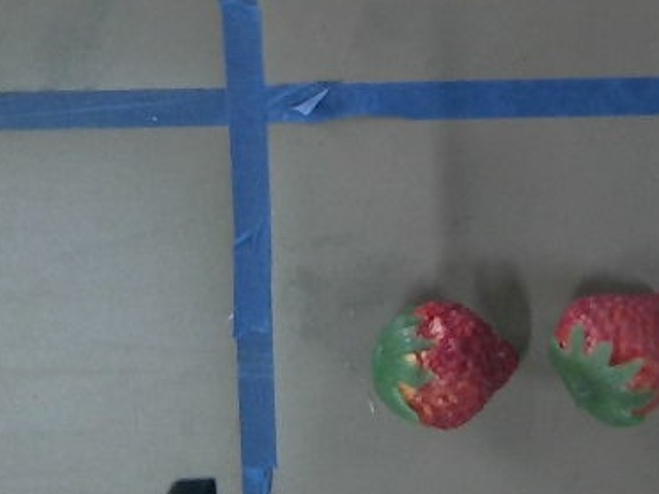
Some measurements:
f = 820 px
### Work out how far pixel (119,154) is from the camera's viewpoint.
0.221 m

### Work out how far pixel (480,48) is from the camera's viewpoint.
0.207 m

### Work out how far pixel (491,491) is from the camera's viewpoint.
0.234 m

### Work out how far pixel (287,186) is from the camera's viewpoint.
0.219 m

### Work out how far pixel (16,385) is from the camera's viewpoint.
0.238 m

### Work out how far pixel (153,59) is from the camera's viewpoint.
0.215 m

